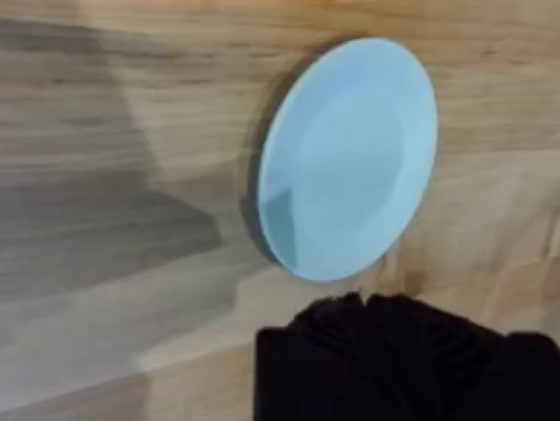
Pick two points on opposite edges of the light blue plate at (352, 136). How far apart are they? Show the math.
Real size ~ 11.3 cm
Edge pixels: (295, 273), (398, 46)
Apparent size = sqrt((398 - 295)**2 + (273 - 46)**2) = 249 px
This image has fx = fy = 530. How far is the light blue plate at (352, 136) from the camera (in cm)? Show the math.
Distance from the camera = focal length * real size / apparent size = 530 * 11.3 / 249 = 24.1 cm
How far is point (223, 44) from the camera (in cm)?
19.8
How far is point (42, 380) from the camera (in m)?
0.207
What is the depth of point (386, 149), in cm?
26.4
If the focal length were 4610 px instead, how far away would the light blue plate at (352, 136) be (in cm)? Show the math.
Distance from the camera = focal length * real size / apparent size = 4610 * 11.3 / 249 = 209.2 cm
